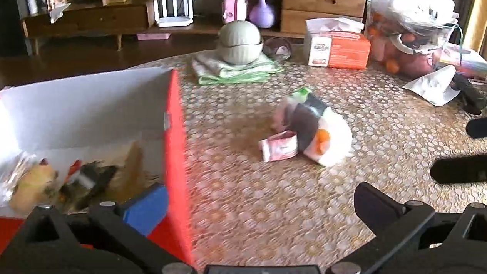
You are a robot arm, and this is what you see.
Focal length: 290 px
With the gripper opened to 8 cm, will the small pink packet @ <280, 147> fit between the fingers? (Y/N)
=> Y
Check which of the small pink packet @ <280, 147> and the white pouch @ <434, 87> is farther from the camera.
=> the white pouch
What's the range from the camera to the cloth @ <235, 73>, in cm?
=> 51.9 cm
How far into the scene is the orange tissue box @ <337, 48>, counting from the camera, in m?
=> 0.553 m
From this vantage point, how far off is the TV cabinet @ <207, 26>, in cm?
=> 172.1 cm
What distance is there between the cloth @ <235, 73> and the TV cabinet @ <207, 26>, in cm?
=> 132.9 cm
